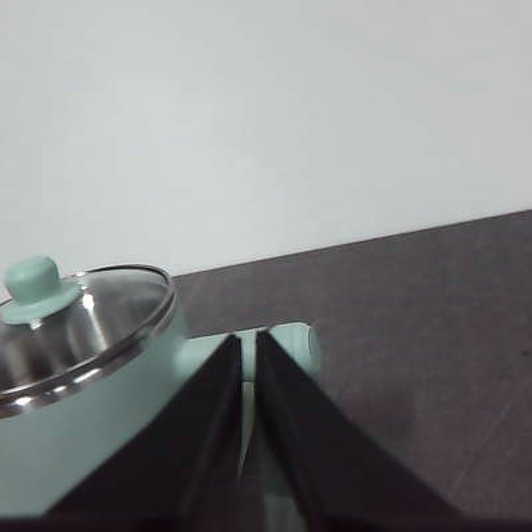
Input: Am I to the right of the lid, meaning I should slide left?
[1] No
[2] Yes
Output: 2
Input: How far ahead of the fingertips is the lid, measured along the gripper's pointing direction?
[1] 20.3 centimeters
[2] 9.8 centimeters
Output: 1
